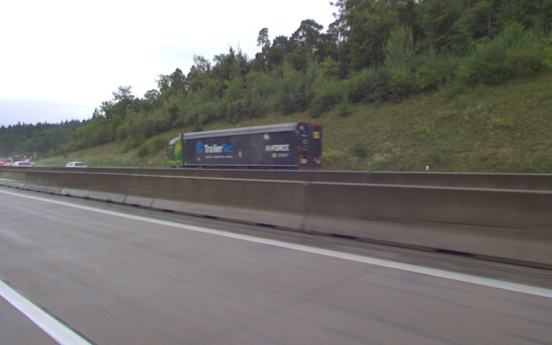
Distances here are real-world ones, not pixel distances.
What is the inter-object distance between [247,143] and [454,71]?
73.1 ft

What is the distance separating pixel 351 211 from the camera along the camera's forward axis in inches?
293

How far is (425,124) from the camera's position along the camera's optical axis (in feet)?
111

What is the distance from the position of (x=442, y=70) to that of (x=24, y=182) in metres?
35.6

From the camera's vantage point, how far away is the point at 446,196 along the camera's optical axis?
6268 millimetres

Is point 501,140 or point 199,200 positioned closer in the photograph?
point 199,200

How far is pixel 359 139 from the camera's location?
36423mm

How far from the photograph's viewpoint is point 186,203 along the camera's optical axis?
1098 cm

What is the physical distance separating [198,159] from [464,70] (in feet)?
83.7

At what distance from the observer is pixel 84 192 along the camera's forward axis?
51.9 feet

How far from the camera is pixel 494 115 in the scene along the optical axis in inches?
1194

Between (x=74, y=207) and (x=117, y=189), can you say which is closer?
(x=74, y=207)

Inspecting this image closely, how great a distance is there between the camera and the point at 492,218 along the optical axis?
583 centimetres

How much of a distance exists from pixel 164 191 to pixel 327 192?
5953 millimetres

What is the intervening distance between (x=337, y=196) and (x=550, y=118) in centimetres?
2738

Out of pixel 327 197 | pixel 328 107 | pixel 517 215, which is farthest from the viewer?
pixel 328 107

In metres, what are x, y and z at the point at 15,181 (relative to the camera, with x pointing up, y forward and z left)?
(-0.51, 23.28, 15.60)

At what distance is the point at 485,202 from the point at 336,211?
265cm

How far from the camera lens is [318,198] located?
7.89m

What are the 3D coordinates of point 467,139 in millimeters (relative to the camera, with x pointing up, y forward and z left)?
(2435, 29549, -14598)

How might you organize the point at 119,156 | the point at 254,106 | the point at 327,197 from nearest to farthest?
the point at 327,197 → the point at 254,106 → the point at 119,156

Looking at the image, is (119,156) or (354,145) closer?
(354,145)

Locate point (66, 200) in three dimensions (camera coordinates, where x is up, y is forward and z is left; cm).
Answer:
(-107, 1551, 833)
